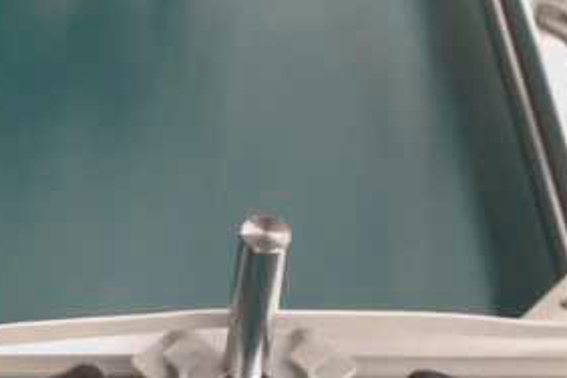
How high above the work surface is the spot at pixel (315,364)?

around 0.035 metres

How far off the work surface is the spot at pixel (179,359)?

around 0.035 metres

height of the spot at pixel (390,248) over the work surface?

around 0.000 metres

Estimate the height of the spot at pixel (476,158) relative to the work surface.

around 0.000 metres

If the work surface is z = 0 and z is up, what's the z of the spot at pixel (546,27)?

around 0.031 metres

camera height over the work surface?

around 0.300 metres

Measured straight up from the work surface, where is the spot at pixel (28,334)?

around 0.033 metres

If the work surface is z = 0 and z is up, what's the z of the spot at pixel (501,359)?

around 0.030 metres

